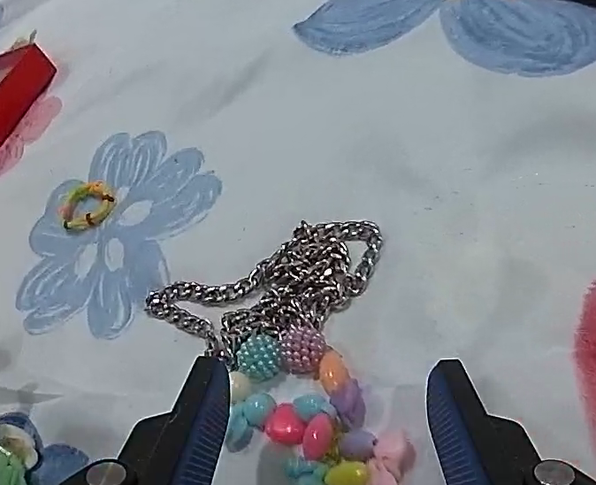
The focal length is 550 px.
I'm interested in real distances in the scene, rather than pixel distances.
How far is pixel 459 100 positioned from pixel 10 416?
20.9cm

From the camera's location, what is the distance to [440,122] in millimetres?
188

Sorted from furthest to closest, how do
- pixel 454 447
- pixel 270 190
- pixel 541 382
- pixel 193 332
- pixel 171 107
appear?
pixel 171 107 > pixel 270 190 > pixel 193 332 > pixel 541 382 > pixel 454 447

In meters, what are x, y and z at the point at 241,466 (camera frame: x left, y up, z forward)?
(0.016, -0.064, 0.146)

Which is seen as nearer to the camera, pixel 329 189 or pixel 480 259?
pixel 480 259

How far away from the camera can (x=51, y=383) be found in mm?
193

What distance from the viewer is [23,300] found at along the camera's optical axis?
0.232m

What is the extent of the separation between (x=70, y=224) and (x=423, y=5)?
0.629ft

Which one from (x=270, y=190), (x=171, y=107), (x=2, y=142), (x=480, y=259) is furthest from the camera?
(x=2, y=142)

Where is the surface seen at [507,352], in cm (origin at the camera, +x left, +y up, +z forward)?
(-5.4, -2.9, 13.2)

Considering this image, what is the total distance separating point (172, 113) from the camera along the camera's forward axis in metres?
0.260

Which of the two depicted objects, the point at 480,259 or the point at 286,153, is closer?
the point at 480,259

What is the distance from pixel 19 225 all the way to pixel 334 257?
0.610 feet

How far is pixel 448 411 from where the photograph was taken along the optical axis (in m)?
0.101

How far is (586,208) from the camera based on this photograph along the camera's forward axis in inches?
5.90

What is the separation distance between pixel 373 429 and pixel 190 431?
5.9 cm

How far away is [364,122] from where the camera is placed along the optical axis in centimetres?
20.4

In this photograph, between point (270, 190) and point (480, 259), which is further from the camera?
point (270, 190)

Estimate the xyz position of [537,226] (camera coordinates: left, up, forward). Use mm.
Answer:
(-72, 5, 154)

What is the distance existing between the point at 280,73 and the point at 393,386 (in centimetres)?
15.4

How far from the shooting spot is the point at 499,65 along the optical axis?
0.187 meters

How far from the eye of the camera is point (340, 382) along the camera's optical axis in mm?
145

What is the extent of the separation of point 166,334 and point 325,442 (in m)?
0.078
